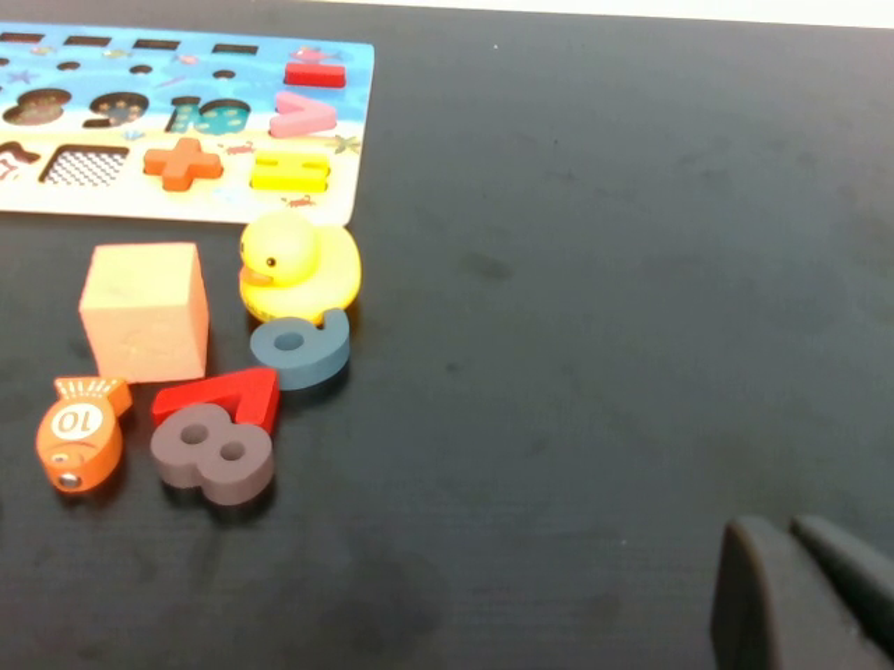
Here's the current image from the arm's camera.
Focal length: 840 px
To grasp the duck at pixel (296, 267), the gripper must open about 4.1 cm.
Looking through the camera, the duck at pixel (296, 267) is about 28.4 cm away.
